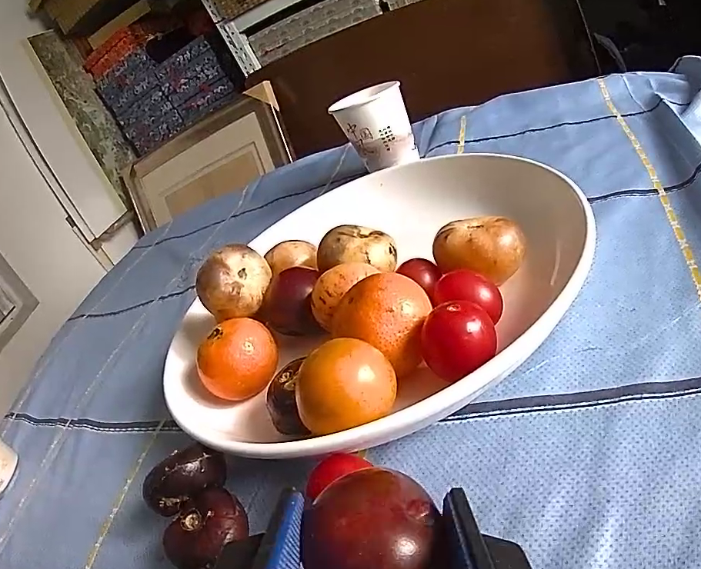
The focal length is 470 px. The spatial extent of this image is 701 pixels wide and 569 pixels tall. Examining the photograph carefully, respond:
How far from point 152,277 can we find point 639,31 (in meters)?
1.110

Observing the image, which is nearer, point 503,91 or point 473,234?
point 473,234

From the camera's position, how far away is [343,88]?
1.250 meters

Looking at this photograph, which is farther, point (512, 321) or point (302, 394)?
point (512, 321)

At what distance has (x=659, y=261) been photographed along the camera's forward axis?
0.687ft

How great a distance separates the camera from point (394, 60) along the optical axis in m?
1.171

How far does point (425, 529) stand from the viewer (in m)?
0.099

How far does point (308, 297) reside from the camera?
0.254 metres

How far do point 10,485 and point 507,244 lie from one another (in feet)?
1.499

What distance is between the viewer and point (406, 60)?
1.160 meters

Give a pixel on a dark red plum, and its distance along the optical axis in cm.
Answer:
(375,541), 9.6 cm

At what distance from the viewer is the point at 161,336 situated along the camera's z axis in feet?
1.306

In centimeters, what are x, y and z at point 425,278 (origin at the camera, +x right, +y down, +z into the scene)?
(3.6, -0.3, 22.9)

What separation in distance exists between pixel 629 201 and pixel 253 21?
1276 mm

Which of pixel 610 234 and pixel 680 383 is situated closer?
pixel 680 383

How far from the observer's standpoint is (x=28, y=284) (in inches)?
49.21

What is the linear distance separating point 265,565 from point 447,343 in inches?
4.56

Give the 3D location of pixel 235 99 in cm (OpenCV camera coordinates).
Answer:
(-34.6, -57.6, 134.7)
